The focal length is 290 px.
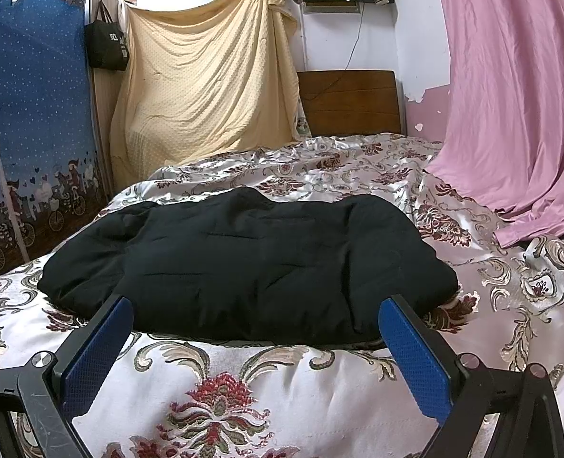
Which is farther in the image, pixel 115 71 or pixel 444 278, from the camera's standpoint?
pixel 115 71

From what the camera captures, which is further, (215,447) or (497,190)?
(497,190)

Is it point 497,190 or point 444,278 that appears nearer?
point 444,278

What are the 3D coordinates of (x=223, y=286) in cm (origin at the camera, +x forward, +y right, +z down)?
(29.4, -5.9, 6.0)

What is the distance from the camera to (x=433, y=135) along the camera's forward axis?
60.16 inches

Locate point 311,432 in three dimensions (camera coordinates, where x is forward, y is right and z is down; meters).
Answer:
(0.149, 0.021, 0.126)

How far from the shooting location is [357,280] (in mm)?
303

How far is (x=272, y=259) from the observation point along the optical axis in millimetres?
317

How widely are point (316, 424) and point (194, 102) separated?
1.716 meters

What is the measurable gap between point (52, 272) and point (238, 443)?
32.3 centimetres

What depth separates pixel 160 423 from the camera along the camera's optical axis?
0.157 metres

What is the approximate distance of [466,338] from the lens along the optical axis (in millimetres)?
231

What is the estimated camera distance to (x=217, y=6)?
5.184ft

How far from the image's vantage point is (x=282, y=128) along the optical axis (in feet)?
6.079

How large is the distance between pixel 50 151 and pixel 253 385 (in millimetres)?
1281

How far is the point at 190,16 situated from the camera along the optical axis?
1581 mm

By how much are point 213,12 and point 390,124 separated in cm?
149.1

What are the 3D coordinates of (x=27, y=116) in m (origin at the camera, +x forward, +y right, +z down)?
(0.763, -0.995, -0.439)

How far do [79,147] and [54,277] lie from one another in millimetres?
1167

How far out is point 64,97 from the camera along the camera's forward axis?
3.232ft

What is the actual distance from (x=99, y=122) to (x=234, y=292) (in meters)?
1.660

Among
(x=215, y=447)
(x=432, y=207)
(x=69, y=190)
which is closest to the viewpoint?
(x=215, y=447)

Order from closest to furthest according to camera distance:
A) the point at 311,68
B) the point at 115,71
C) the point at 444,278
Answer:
1. the point at 444,278
2. the point at 115,71
3. the point at 311,68
